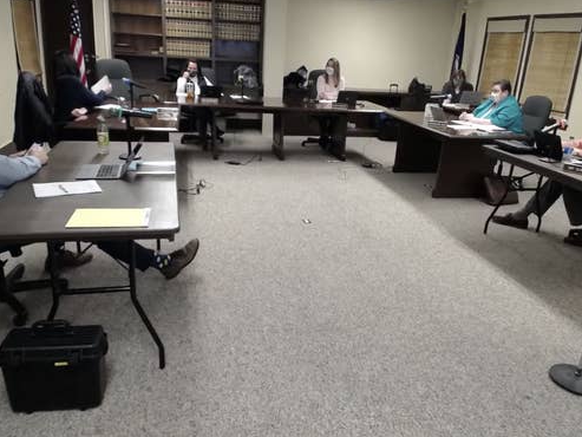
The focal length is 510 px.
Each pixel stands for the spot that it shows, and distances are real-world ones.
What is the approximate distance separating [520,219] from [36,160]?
3569mm

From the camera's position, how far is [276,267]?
10.6 ft

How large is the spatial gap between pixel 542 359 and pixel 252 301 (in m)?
1.47

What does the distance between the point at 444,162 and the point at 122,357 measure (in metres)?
3.56

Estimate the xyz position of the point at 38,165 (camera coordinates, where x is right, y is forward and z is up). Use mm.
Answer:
(-1232, 2486, 256)

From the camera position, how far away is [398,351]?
7.83ft

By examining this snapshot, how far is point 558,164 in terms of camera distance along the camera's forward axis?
3384 millimetres

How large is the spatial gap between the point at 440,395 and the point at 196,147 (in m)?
5.20

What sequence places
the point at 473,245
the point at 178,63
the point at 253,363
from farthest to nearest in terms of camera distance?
the point at 178,63 > the point at 473,245 > the point at 253,363

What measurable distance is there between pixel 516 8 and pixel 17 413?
822cm

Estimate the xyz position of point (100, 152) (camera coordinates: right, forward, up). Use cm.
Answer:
(-112, 301, 39)

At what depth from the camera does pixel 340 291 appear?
116 inches

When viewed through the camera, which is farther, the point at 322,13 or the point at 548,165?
the point at 322,13

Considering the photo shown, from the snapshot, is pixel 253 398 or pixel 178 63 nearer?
pixel 253 398

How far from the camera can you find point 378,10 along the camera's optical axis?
28.4 ft

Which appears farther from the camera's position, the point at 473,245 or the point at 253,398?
the point at 473,245

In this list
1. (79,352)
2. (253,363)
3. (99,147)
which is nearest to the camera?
(79,352)

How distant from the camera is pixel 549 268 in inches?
135

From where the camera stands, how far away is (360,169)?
5942 millimetres

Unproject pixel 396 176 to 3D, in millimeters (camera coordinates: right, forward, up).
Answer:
(1180, 5664, 470)

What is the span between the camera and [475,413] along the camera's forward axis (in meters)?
2.00

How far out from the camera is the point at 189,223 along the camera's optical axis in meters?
3.89

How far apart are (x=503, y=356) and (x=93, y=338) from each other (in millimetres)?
1822
